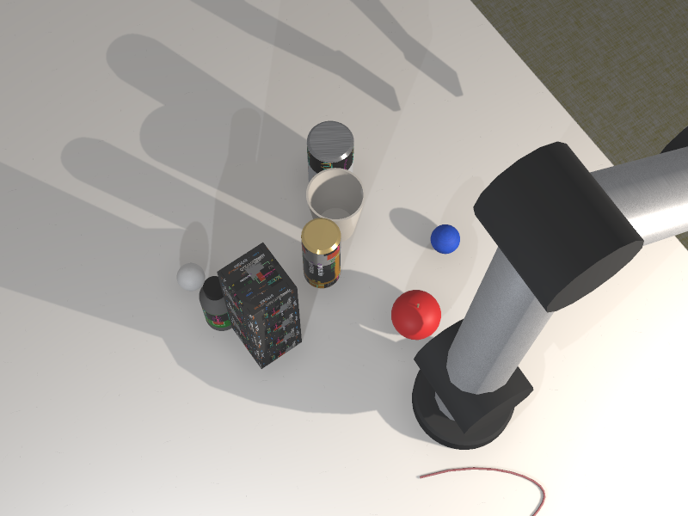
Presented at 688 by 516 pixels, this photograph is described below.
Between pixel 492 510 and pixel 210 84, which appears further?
pixel 210 84

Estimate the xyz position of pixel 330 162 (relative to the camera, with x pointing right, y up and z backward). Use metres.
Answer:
(-0.018, 0.131, -1.454)

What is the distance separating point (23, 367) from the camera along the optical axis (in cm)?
145.8

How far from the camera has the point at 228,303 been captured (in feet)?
4.467

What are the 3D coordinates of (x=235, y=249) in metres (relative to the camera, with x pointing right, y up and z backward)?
(-0.158, 0.012, -1.529)

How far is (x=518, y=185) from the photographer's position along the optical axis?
3.009 feet

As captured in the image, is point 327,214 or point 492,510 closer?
point 492,510

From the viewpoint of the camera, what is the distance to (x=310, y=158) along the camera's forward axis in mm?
1478

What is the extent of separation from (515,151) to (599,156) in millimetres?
128

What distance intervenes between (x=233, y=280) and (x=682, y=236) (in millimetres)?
1375

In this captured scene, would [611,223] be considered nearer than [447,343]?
Yes

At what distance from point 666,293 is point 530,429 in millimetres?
288

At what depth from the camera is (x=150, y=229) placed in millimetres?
1541

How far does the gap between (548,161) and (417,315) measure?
0.538 m

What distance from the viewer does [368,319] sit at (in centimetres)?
149.0

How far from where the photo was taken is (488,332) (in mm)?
1110

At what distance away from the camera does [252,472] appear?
1.405 m

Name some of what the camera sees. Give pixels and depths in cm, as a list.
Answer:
- cup [336,199]: 153.1 cm
- can [321,252]: 138.6 cm
